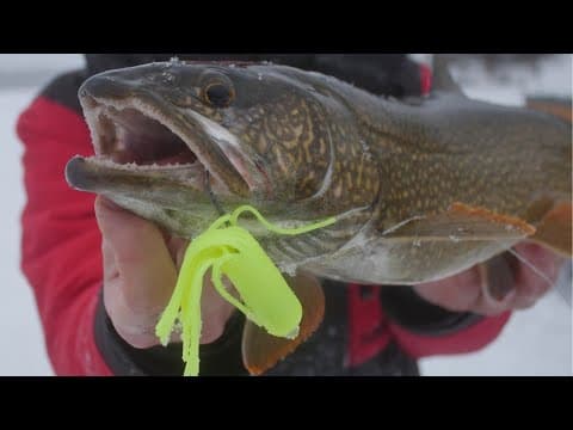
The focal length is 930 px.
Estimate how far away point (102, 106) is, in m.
0.491
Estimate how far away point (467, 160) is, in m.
0.712
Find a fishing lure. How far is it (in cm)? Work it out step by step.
Location: (244, 277)
Edges: (162, 342), (332, 217)
Apparent span = √((332 − 162)² + (342 − 217)²) = 211 px
True span ≈ 11.0 cm
Distance from the camera = focal length × true span ÷ apparent span = 930 × 11.0 ÷ 211 = 48.5 cm
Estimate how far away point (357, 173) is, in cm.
59.8
